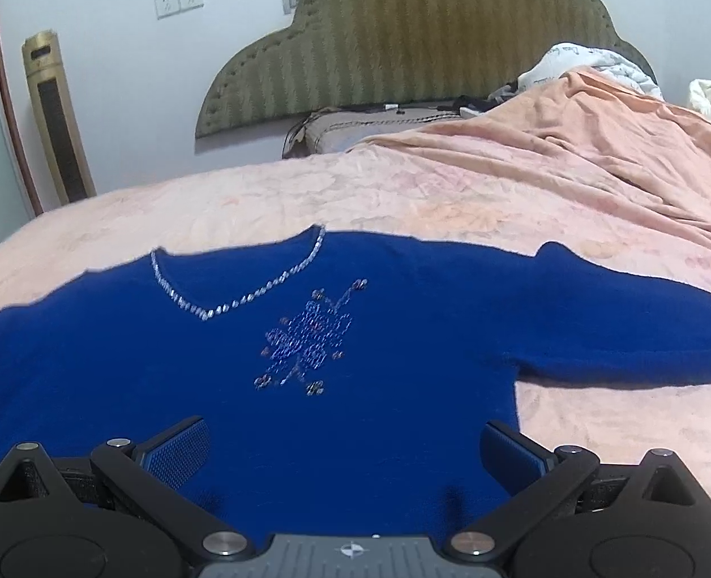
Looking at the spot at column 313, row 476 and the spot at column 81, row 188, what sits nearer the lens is the spot at column 313, row 476.
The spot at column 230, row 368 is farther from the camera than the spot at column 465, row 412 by 0.043 m.
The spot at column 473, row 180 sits 0.500 m from the camera.
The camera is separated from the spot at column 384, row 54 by 1.327 m.
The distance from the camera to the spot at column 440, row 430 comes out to 0.192 m.
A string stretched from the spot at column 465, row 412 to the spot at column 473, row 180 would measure 0.370 m.
